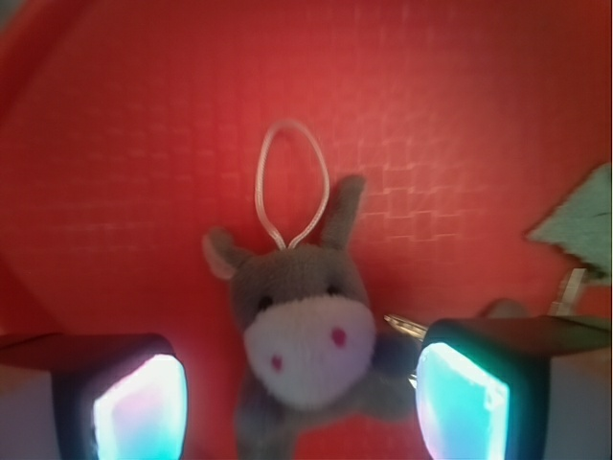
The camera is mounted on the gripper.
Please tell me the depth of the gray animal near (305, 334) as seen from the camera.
Approx. 7.1 cm

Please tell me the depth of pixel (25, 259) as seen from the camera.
Approx. 11.8 cm

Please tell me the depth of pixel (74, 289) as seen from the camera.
Approx. 11.8 cm

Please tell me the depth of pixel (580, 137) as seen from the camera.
Approx. 10.7 cm

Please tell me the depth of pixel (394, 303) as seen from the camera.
Approx. 11.4 cm

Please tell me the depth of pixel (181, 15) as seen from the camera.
Approx. 10.9 cm

